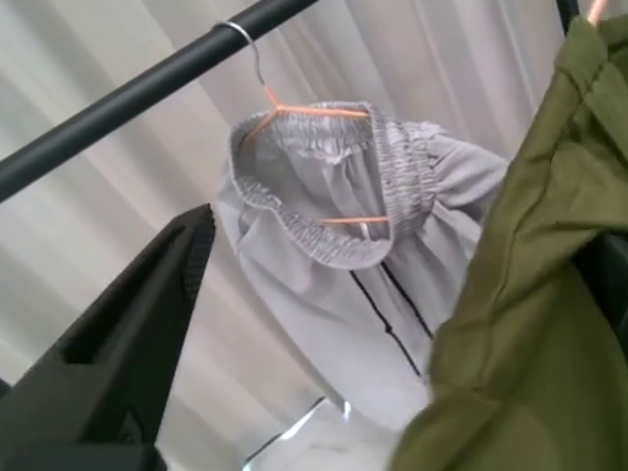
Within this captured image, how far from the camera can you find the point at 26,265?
1039 mm

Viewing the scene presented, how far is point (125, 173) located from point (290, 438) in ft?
3.232

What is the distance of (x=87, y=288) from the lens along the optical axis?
1.111 meters

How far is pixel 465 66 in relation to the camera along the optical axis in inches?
49.10

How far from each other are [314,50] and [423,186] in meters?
0.813

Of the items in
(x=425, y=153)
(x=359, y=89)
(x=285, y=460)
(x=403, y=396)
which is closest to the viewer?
(x=425, y=153)

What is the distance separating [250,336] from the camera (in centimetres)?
133.1

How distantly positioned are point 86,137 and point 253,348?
3.420 ft

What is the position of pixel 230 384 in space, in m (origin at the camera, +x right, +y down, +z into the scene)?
(-0.233, 0.423, 1.365)

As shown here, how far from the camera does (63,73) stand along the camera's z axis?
923 mm

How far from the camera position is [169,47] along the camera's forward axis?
957 millimetres

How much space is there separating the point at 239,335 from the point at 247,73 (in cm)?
68.6

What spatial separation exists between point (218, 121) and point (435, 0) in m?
0.619

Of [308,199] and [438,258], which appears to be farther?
[308,199]

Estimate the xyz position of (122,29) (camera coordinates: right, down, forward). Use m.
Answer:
(-0.363, -0.395, 0.928)

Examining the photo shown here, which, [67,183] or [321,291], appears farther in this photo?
[67,183]

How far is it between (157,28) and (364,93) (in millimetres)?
481

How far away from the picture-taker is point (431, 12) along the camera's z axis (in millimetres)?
1156

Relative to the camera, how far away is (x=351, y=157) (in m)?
0.439

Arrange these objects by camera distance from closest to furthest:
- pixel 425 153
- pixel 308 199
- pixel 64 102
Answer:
1. pixel 425 153
2. pixel 308 199
3. pixel 64 102

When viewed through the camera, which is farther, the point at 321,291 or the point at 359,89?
the point at 359,89

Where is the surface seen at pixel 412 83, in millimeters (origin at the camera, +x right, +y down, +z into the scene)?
(257, -396, 1204)

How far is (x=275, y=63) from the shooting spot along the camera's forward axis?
1053mm
